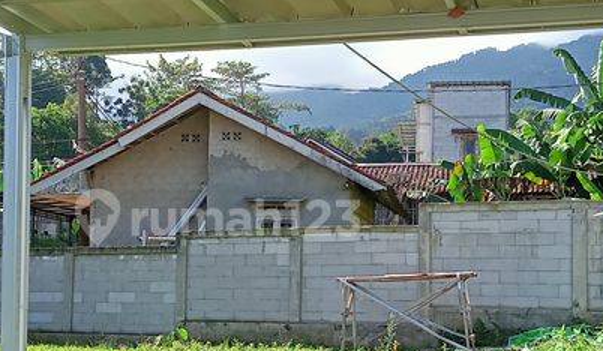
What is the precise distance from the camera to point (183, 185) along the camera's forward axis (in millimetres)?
17881

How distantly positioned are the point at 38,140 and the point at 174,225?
17.7 metres

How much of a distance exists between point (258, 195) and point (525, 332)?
625cm

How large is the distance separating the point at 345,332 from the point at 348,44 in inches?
392

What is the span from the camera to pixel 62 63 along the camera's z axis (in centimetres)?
4477

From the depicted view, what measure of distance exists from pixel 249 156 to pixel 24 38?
1382 centimetres

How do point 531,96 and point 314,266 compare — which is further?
point 531,96

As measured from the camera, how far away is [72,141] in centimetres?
3032

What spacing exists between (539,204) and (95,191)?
29.9 feet

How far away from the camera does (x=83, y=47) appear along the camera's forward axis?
3.61 metres

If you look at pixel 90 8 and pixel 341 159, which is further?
pixel 341 159

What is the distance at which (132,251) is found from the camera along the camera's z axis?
14.6 meters

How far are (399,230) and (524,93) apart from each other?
180 inches

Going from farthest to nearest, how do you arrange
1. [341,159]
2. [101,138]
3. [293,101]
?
[293,101] → [101,138] → [341,159]

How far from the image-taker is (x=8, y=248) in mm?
3264

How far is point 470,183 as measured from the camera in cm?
1742

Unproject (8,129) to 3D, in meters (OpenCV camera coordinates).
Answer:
(-1.12, -0.18, 3.32)

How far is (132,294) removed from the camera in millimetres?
14574

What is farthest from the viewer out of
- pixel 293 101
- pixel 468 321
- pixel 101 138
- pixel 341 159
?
pixel 293 101

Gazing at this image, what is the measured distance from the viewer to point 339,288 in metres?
13.6

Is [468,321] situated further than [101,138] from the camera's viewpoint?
No

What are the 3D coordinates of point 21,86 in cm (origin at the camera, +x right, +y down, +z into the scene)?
(-109, -35, 341)

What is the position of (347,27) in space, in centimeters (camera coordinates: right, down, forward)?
(17, -56, 345)
